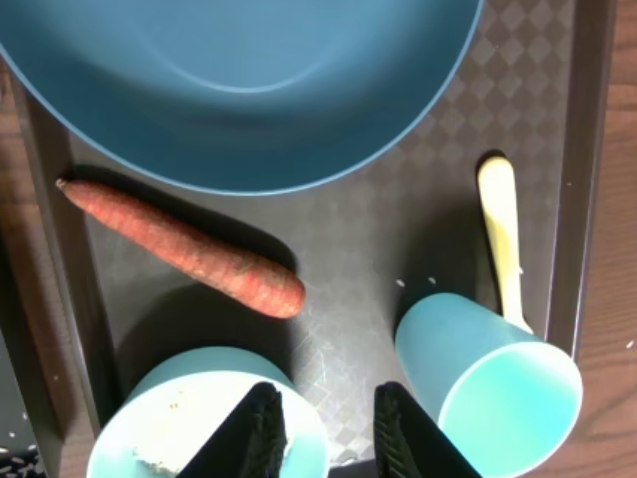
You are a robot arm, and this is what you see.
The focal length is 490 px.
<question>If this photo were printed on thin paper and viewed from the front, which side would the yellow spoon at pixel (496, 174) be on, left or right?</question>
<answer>Right</answer>
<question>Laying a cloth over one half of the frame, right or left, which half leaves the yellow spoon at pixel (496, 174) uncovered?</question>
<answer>Left</answer>
